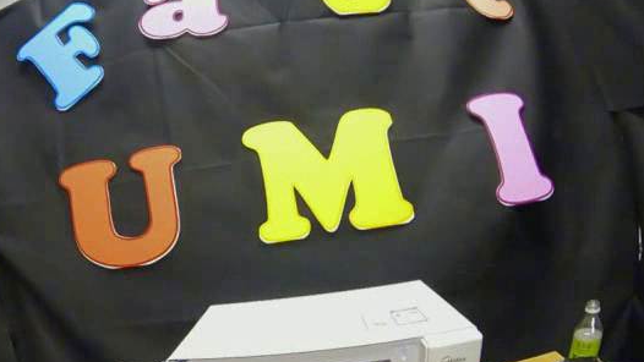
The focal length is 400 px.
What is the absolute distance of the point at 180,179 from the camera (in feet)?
2.670

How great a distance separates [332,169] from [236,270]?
325mm

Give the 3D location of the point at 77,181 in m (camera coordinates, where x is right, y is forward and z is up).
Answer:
(-0.547, 0.766, 0.016)

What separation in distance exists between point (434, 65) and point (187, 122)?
0.614 meters

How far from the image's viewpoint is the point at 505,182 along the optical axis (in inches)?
33.47

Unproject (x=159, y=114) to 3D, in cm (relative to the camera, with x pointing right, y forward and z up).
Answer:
(-35.7, 83.5, 18.5)

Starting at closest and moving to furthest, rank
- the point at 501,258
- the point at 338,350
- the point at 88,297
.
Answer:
the point at 338,350 → the point at 88,297 → the point at 501,258

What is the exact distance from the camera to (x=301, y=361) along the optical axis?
402mm

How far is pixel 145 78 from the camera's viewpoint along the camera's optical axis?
2.771 feet

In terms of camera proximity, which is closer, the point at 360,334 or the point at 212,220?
the point at 360,334

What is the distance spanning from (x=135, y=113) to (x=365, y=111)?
0.527 metres

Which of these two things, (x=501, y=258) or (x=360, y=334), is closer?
(x=360, y=334)

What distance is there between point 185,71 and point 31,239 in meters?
0.591

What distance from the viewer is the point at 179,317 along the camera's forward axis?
75.1cm

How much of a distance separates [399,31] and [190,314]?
922 millimetres

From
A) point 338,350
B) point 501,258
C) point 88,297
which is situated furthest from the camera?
point 501,258

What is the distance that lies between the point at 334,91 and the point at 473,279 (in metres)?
0.563

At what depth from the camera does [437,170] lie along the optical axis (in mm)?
872

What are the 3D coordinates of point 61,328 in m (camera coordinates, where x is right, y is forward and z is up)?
(-0.594, 0.699, -0.386)

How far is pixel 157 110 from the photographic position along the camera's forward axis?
32.91 inches

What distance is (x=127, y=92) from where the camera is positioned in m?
0.833

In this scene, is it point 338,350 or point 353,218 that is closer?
point 338,350

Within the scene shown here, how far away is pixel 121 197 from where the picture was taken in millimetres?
782
